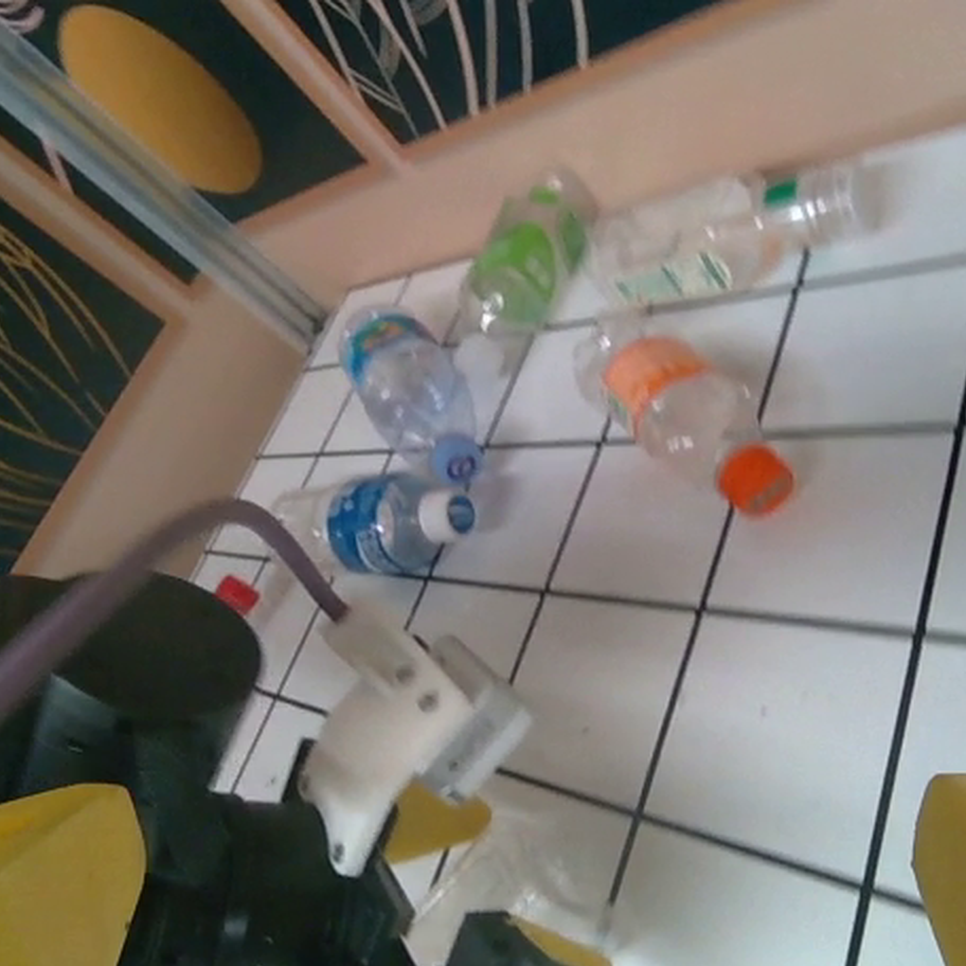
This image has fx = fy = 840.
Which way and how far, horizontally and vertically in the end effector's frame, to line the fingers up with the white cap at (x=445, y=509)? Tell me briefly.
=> You'd move 4.0 cm left and 14.4 cm down.
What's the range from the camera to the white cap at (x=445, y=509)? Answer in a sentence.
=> The distance from the camera to the white cap at (x=445, y=509) comes out to 49.4 cm.
